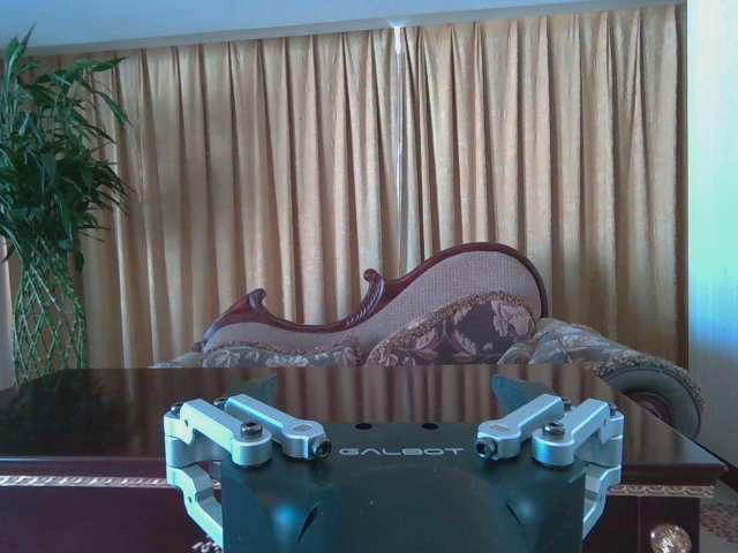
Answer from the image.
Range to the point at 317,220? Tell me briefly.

Somewhere near 8.9 feet.

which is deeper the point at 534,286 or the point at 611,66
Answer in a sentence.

The farther one is the point at 611,66.

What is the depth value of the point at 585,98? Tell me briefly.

8.5 feet or so.

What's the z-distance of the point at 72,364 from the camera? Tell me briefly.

Looks like 7.3 feet.

